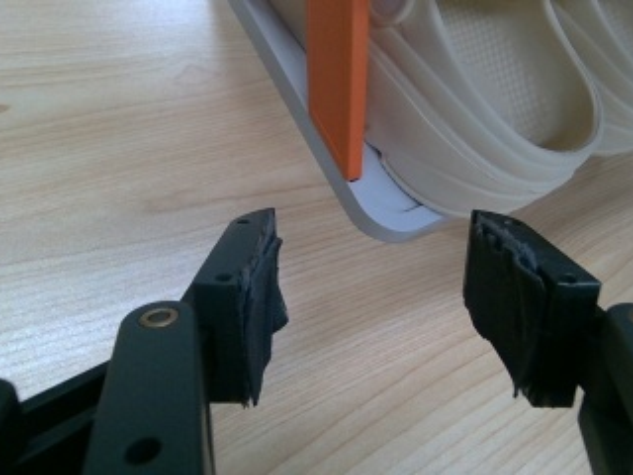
How far are the orange post at pixel 337,80 and the point at 277,58 from each other?
A: 4.8 centimeters
B: 1.8 centimeters
C: 1.1 centimeters
D: 3.0 centimeters
A: 4.8 centimeters
How much farther off is the point at 273,157 than the orange post at pixel 337,80?
A: 4.5 centimeters
B: 2.6 centimeters
B: 2.6 centimeters
I want to know how far the point at 493,408 is from the camera.
A: 17.7 centimeters
B: 12.3 centimeters
A: 17.7 centimeters
How far is the point at 394,359 from me, looking through this camera?
A: 8.5 centimeters
B: 17.2 centimeters
B: 17.2 centimeters
Between the point at 495,240 and the point at 277,58, how much farther out is the latter?
A: 6.5 centimeters
B: 10.7 centimeters
B: 10.7 centimeters
Depth to the point at 519,262, please.
A: 3.8 centimeters
B: 11.9 centimeters
C: 8.1 centimeters
D: 5.5 centimeters
C: 8.1 centimeters
Let me know whether the point at 44,280 is farther from the camera than 7 centimeters.
A: Yes
B: No
A: Yes
The point at 495,240 is how far from the point at 519,262 (centimeters)?
1.1 centimeters
